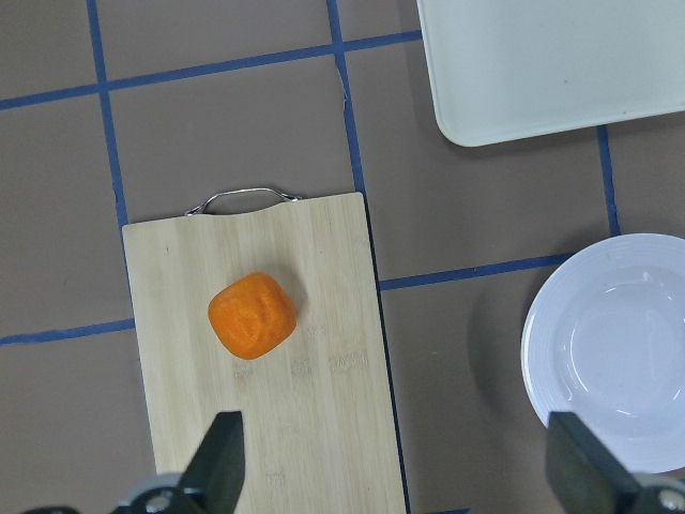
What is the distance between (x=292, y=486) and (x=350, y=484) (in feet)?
0.188

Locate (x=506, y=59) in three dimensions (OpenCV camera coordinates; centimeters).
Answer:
(15.7, -19.4, 48.2)

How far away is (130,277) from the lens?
0.498m

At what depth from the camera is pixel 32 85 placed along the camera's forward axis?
1.658ft

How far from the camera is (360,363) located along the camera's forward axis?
489 millimetres

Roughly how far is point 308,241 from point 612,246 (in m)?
0.283

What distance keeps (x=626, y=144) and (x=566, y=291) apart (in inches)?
6.30

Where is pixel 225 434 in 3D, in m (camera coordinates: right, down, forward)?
(-0.032, 0.046, 0.131)

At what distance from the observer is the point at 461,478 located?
49.7 cm

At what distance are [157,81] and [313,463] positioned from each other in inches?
16.21

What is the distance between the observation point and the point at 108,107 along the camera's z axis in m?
0.503

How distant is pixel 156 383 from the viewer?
498mm

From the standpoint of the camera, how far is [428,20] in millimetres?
482

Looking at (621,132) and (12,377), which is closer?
(621,132)

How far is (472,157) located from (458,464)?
30.5cm

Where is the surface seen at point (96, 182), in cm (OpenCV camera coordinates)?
(-25.3, -7.8, 50.5)

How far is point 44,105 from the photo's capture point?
19.91 inches

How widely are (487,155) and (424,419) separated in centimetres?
26.9

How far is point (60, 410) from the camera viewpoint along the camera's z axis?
0.514 meters
